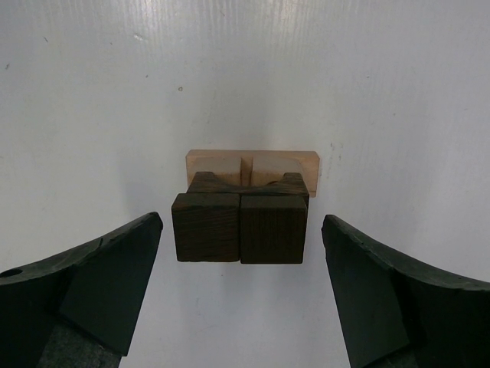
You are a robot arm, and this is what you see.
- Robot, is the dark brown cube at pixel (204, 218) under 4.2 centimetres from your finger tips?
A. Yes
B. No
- A
